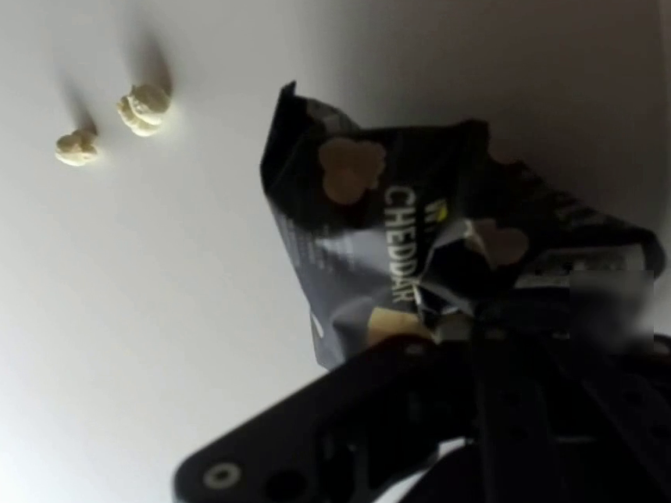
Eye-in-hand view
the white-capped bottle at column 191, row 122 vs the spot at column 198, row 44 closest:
not found
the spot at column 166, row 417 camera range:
34.1 cm
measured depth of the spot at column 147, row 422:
35.4 cm
